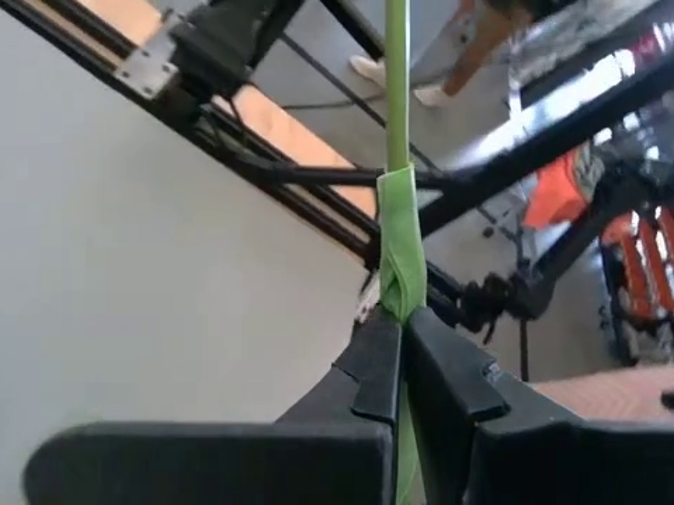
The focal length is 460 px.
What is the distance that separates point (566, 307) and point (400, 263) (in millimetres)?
2926

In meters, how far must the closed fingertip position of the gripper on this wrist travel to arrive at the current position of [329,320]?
0.551

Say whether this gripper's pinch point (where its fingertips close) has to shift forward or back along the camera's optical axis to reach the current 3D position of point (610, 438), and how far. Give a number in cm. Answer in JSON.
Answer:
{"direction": "back", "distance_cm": 7.6}

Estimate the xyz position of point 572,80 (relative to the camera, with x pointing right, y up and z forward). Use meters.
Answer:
(1.917, 1.402, 3.613)

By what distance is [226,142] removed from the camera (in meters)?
0.636

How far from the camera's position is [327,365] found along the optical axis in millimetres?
619

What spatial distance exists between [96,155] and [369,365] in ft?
1.844

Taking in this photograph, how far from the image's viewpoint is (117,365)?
46.6 cm

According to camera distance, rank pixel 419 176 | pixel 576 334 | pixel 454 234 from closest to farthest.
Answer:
pixel 419 176 < pixel 454 234 < pixel 576 334

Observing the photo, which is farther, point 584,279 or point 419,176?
point 584,279

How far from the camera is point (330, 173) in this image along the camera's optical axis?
0.595 metres

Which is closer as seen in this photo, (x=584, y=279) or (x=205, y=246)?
(x=205, y=246)

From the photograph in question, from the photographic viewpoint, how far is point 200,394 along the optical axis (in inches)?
19.77

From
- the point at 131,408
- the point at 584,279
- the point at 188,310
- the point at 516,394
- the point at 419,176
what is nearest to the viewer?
the point at 516,394

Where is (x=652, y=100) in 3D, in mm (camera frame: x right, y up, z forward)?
(319, 154, 444)

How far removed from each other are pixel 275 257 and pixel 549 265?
15.50 inches

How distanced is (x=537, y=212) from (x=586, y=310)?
0.876 m

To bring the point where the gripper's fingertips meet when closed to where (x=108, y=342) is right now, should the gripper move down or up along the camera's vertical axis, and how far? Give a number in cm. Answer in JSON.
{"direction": "down", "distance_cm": 7.2}

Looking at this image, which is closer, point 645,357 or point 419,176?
point 419,176

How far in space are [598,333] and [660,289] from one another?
0.481m

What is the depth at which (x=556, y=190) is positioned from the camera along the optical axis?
90.50 inches

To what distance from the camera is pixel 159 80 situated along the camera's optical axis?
59.6 cm

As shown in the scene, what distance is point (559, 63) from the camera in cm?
367.3

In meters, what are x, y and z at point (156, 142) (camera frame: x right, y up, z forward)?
(-0.232, 0.142, 0.598)

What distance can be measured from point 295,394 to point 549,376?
2078mm

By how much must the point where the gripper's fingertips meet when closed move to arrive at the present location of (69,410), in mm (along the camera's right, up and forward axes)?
(-262, -126, 318)

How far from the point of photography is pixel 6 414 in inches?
15.72
